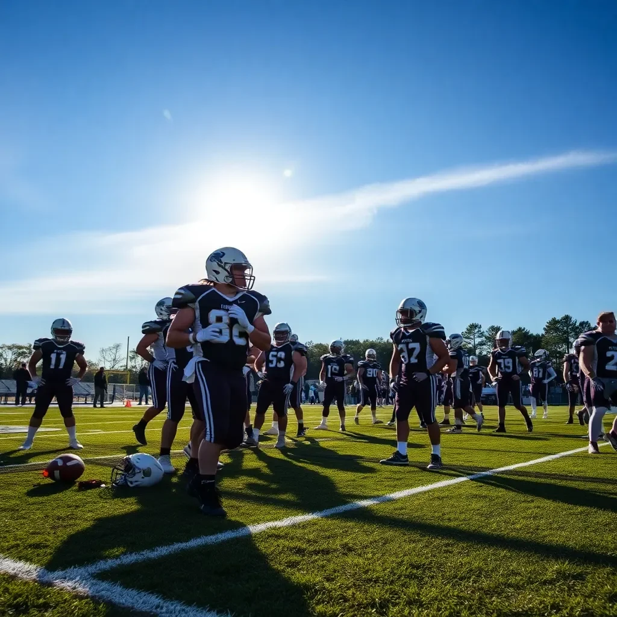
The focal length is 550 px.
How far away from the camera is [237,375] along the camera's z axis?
502 cm

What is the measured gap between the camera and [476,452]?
8977 millimetres

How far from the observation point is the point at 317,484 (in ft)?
19.5

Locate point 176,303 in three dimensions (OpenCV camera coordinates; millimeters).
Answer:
(-1208, -47, 5000)

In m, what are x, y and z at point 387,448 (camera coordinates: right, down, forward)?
(1.41, 2.49, 9.73)

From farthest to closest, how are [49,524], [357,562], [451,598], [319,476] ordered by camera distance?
1. [319,476]
2. [49,524]
3. [357,562]
4. [451,598]

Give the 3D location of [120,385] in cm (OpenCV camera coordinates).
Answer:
(-1582, 646, 4600)

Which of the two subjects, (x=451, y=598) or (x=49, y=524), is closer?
(x=451, y=598)

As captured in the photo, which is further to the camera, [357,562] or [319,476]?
[319,476]

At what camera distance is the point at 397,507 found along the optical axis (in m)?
4.74

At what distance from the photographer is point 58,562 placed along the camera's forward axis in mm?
3291

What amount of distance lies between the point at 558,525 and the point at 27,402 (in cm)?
3260

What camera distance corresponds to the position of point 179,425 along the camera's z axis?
49.5 ft

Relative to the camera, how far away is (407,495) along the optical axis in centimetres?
527

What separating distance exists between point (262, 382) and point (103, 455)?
329 cm

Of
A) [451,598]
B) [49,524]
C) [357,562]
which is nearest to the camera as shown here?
[451,598]

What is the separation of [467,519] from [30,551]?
3150mm

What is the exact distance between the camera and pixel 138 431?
9438 mm

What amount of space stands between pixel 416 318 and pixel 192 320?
12.1ft

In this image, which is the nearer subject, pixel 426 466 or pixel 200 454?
pixel 200 454

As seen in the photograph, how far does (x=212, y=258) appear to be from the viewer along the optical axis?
16.9 ft

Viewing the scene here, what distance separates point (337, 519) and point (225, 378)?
154cm

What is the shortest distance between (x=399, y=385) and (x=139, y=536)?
15.0 ft
